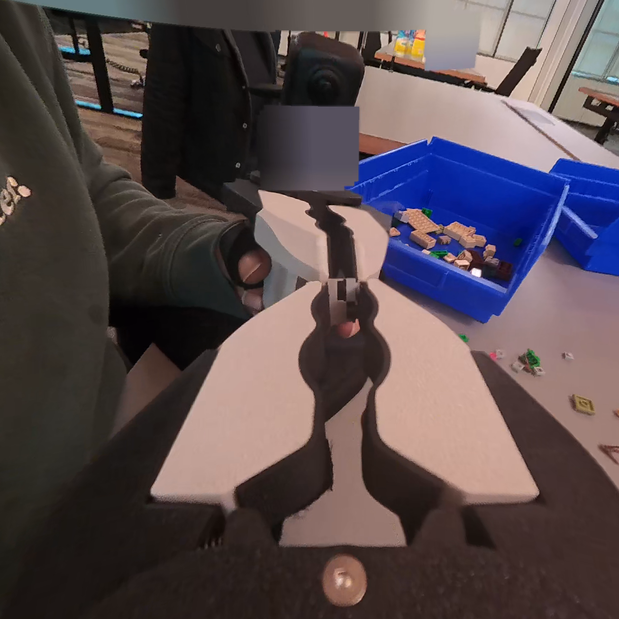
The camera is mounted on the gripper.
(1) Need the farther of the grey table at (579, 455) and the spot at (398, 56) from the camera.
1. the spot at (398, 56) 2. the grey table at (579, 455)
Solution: 1.
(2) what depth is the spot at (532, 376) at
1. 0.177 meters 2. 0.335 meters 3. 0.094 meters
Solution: 2.
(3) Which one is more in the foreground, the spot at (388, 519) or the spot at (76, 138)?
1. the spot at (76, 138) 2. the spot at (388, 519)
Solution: 2.
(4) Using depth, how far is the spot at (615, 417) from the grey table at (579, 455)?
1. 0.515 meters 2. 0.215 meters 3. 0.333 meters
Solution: 3.
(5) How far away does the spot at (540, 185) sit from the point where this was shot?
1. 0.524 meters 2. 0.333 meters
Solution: 1.
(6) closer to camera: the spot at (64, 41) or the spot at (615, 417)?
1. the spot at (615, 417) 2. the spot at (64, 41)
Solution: 1.
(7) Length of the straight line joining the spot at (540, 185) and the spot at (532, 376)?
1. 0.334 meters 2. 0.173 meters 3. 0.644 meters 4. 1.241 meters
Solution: 1.
